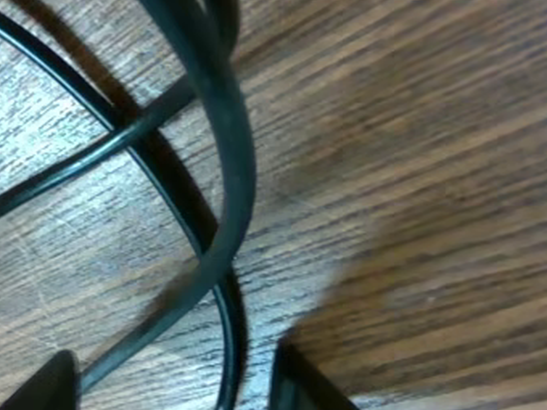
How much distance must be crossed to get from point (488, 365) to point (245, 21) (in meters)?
0.065

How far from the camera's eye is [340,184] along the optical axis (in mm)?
82

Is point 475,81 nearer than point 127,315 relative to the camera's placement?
Yes

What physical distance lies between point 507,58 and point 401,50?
1.3 centimetres

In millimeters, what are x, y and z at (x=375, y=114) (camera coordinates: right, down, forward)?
(14, -13, 77)

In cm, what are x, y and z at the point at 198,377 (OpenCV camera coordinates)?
(-1.5, 3.5, 10.5)

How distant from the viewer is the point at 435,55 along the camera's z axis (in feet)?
0.236

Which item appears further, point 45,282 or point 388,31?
point 45,282

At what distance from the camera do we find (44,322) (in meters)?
0.110

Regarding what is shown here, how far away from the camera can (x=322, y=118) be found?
0.079 meters

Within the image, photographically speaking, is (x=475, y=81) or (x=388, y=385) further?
(x=388, y=385)

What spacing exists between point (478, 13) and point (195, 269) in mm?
58

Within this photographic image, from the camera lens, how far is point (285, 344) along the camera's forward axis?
97 mm

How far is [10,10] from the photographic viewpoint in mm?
82

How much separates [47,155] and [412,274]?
0.218 ft

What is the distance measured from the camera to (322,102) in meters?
0.078

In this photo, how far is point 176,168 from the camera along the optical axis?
87 millimetres

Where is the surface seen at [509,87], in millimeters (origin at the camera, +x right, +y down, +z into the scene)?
(30, -15, 72)

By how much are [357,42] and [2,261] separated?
0.277 ft

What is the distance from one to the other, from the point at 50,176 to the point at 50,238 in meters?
0.015

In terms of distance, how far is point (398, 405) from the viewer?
0.317ft
